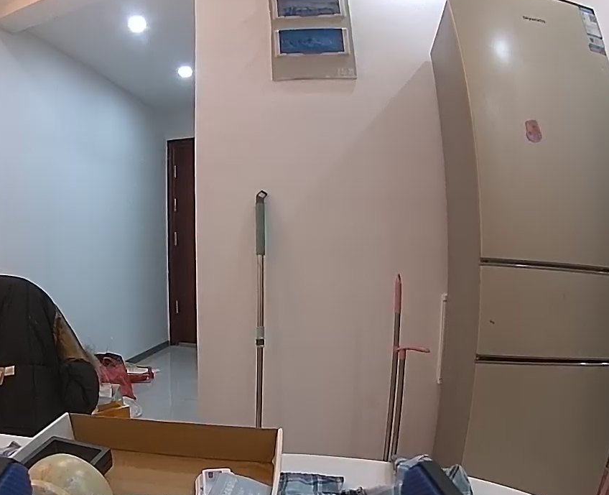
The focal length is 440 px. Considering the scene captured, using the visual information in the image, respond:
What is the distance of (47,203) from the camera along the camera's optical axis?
2.508m

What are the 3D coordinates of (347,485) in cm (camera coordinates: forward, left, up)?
(39.5, -5.1, -23.2)

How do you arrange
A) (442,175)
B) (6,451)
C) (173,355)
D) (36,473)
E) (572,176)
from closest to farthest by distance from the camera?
(36,473) < (6,451) < (572,176) < (442,175) < (173,355)

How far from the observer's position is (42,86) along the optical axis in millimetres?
2435

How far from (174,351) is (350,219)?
10.225ft

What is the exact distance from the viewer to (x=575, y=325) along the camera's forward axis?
1.053 meters

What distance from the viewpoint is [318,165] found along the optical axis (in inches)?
64.93

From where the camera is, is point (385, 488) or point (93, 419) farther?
point (93, 419)

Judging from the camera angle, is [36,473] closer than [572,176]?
Yes

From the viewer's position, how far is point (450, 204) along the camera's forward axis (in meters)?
1.498

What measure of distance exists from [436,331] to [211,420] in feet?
3.117

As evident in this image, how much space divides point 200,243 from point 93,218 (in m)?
1.845

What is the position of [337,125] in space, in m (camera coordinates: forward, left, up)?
(1.645, -0.139, 0.467)

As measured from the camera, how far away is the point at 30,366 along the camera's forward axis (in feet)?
4.031

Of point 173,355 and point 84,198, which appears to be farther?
point 173,355

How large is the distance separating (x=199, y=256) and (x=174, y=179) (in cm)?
306.4

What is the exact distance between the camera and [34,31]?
2243 millimetres

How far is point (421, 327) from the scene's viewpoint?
157.9 centimetres

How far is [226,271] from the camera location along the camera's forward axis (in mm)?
1668

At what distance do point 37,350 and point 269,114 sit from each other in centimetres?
122.1

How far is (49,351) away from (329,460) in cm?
122.9

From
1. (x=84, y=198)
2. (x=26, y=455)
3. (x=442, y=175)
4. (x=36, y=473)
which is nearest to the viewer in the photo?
(x=36, y=473)

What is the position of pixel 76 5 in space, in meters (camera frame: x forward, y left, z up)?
(1.977, 1.153, 1.440)
